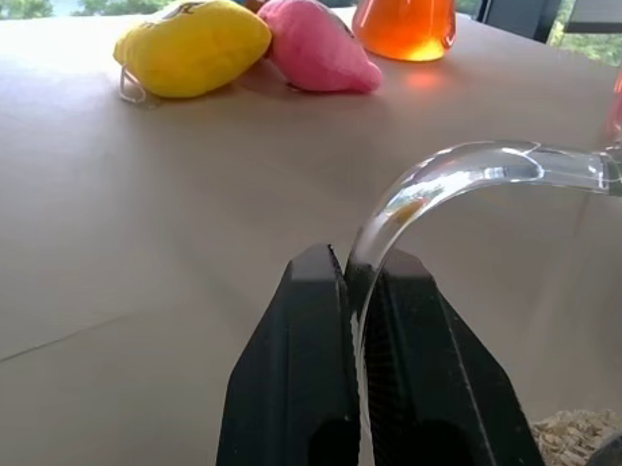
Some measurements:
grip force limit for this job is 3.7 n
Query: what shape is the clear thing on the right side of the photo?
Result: it's a smooth rod or tube that bends over in a curve.
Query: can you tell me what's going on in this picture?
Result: a black gripper is at a curved clear tube over a pale table, with yellow and pink plush toys and a container of orange liquid in the background.
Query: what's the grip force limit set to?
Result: the grip force limit is 3.7 n.
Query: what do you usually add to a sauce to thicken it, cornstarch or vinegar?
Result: cornstarch
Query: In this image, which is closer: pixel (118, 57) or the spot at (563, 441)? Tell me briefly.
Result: Should be the spot at (563, 441).
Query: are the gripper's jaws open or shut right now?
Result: closed, or nearly so
